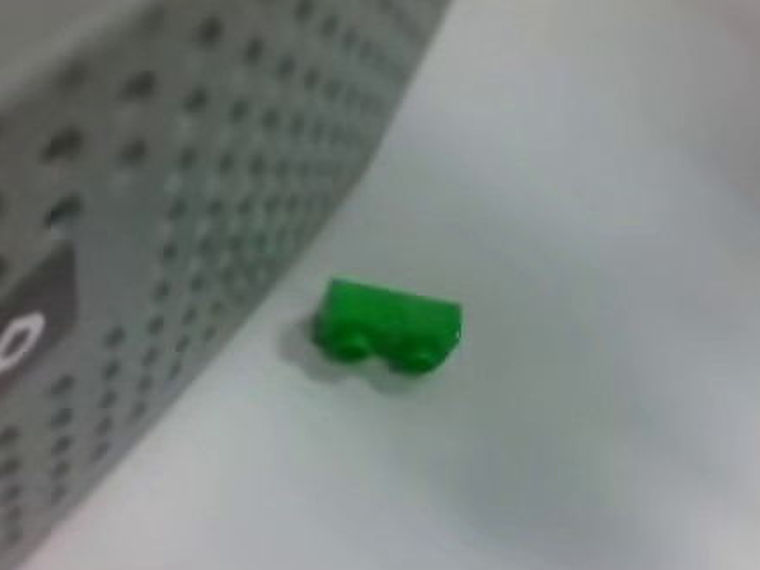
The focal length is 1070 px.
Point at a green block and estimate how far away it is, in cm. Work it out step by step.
Position in the image: (363, 322)
Endpoints: (318, 316), (456, 343)
Span in pixels = √((456 − 318)² + (343 − 316)²) = 141 px
True span ≈ 3.2 cm
Depth = focal length × true span / span in pixels = 1070 × 3.2 / 141 = 24.3 cm
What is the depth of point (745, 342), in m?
0.287
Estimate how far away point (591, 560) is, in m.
0.246
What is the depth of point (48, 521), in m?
0.186
